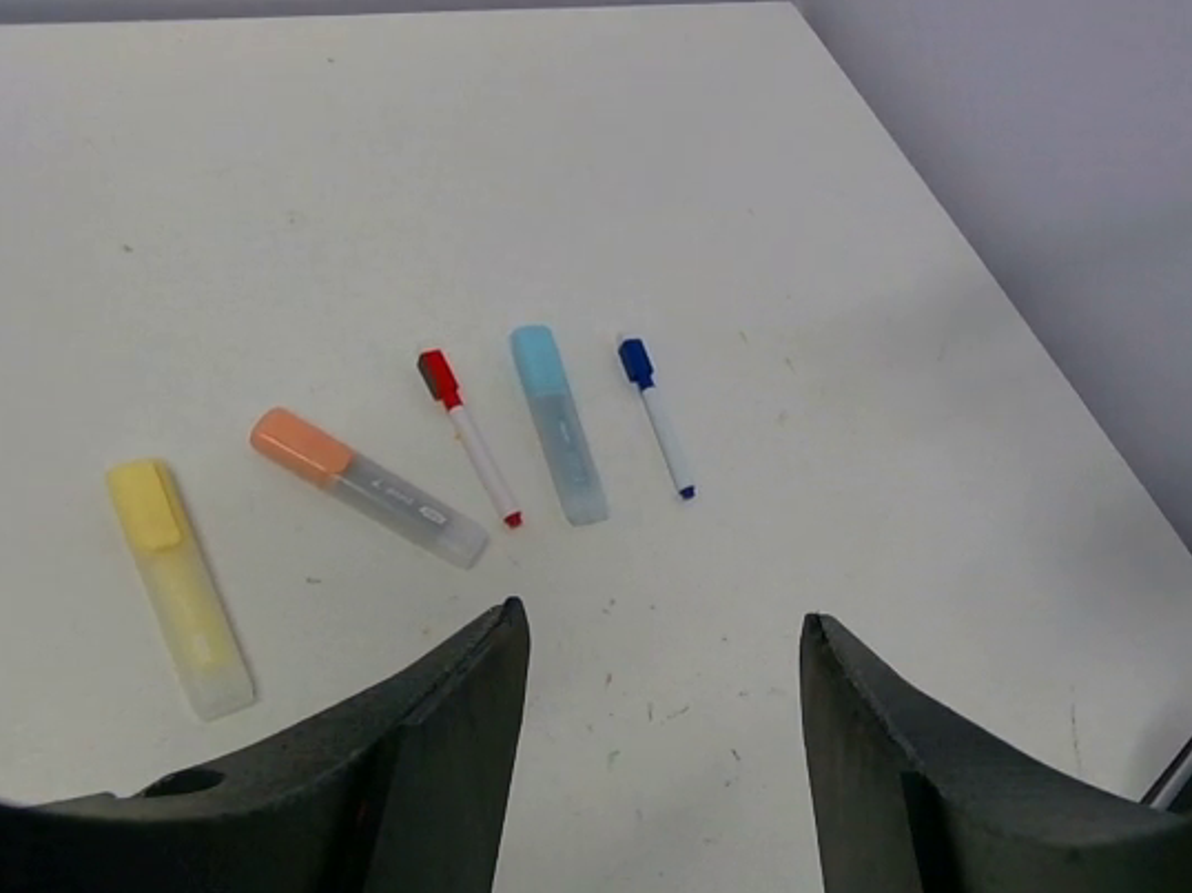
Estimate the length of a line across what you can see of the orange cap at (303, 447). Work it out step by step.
True size ≈ 4.4 cm
Opposite edges: (258, 422), (343, 470)
Size in the image = √((343 − 258)² + (470 − 422)²) = 98 px
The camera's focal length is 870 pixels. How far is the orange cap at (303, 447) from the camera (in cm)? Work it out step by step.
Distance from the camera = focal length × true size ÷ size in the image = 870 × 4.4 ÷ 98 = 39.1 cm
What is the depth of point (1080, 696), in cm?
58.6
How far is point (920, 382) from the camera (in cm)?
64.5
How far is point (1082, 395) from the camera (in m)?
0.78
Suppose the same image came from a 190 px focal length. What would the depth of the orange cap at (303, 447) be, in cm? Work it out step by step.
Distance from the camera = focal length × true size ÷ size in the image = 190 × 4.4 ÷ 98 = 8.5 cm
